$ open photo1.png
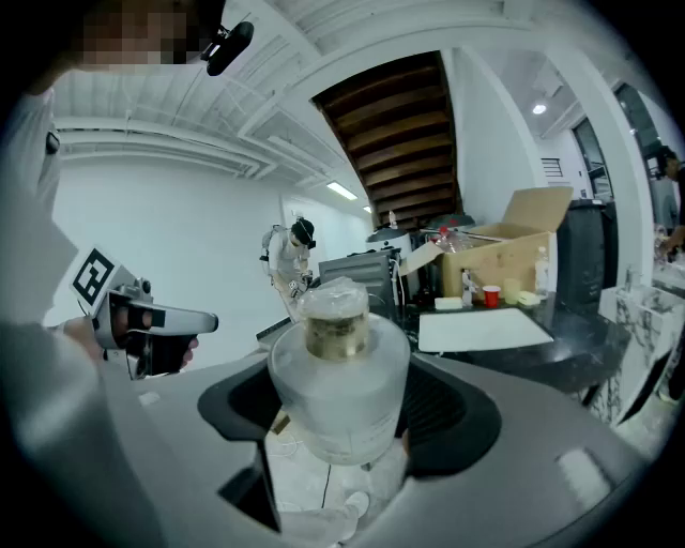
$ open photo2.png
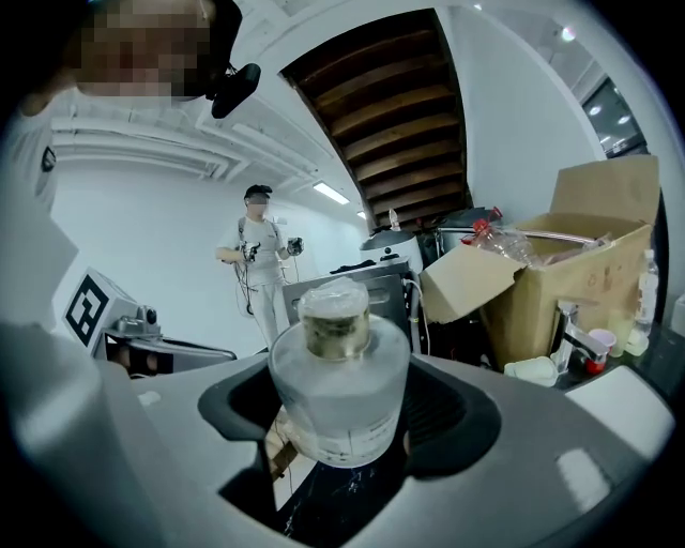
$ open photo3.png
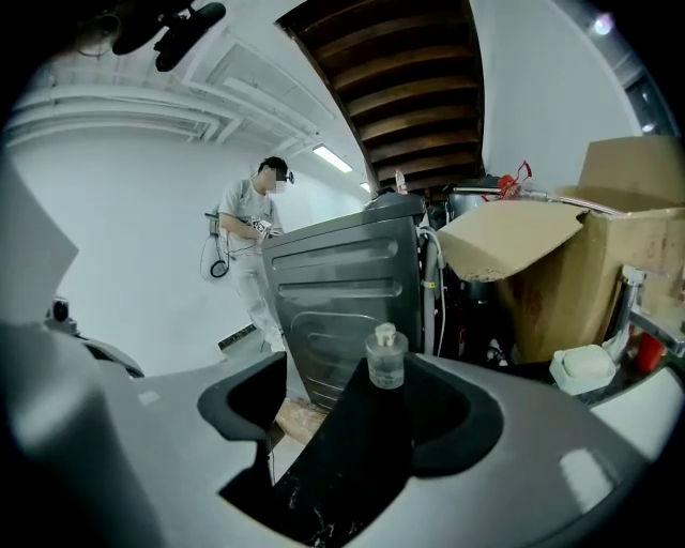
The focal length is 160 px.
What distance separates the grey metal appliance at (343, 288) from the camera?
0.44 m.
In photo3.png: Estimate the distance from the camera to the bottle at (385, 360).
0.22 m.
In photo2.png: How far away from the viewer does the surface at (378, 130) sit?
1.29 m.
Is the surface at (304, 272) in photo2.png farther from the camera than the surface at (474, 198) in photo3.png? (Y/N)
Y.
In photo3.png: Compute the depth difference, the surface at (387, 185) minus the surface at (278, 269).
1.50 m.
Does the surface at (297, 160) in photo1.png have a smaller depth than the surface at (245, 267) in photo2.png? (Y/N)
N.
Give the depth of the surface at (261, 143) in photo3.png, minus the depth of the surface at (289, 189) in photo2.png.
-0.74 m.
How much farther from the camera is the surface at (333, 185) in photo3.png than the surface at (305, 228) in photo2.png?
0.59 m.
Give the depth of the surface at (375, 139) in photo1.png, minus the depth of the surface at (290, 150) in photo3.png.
-0.58 m.
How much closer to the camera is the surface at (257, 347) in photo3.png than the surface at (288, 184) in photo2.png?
0.98 m.
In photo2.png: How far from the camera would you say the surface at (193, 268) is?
1.24 m.
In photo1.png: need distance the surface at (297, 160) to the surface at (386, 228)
1.62 m.
